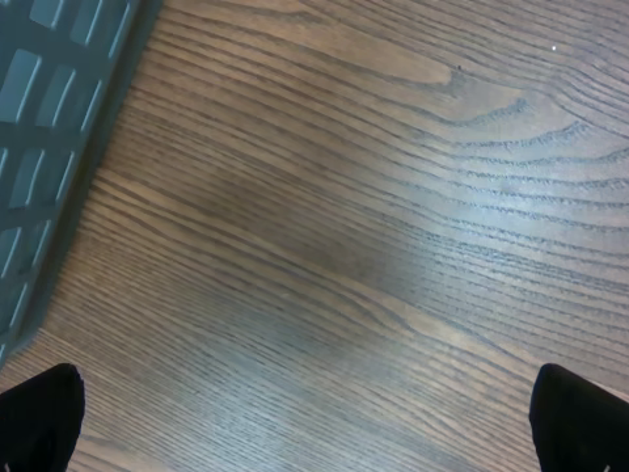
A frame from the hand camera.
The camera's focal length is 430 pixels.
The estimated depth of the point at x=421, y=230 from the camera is 0.23 m.
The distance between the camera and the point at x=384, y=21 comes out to 0.22 m.
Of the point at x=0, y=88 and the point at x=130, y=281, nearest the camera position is the point at x=0, y=88.
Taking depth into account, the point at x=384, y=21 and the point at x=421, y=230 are 0.11 m apart.
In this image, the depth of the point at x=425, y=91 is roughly 0.22 m.
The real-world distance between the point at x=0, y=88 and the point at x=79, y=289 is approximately 0.15 m.
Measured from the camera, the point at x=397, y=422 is 0.25 m away.
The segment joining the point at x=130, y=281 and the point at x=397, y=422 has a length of 0.18 m.
